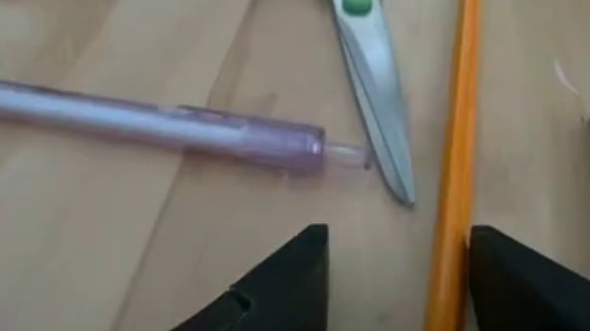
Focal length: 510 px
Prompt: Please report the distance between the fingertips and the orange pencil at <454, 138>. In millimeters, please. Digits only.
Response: 37

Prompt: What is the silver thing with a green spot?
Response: It is a pair of scissors, partly in view.

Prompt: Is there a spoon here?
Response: No, there is no spoon in view.

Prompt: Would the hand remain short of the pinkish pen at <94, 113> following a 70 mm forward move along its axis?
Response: nope

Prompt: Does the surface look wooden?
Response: Yes, it does.

